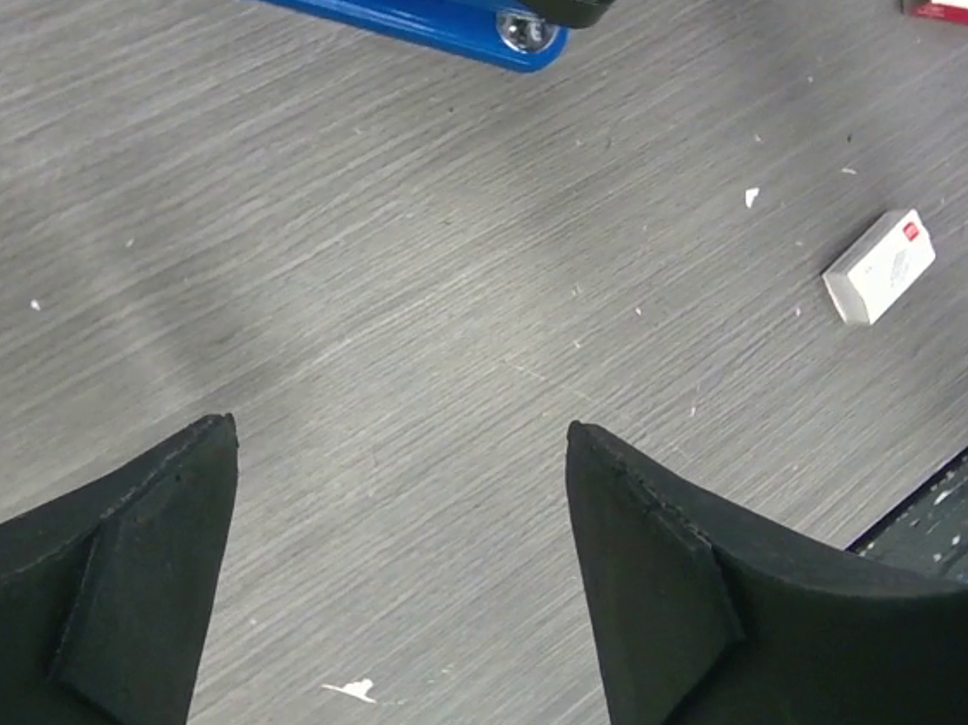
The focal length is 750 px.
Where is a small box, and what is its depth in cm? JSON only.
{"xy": [881, 266], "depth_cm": 35.8}
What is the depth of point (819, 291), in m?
0.37
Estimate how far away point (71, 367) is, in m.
0.25
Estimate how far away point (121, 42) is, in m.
0.25
